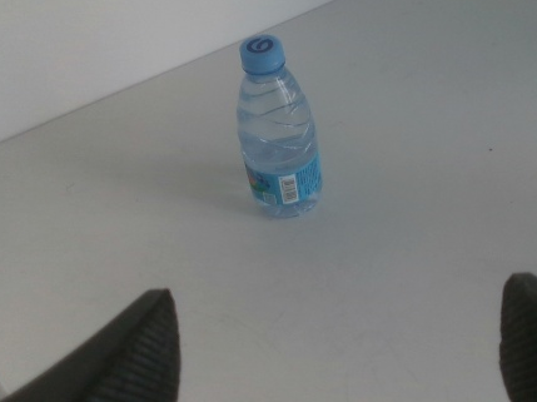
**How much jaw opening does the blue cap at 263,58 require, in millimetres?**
Roughly 31mm

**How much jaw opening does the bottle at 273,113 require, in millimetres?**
Roughly 61mm

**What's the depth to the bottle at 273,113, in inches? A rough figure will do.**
Roughly 17in

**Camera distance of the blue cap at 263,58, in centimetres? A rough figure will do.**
Roughly 41cm

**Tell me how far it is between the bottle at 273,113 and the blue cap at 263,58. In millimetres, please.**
Roughly 45mm

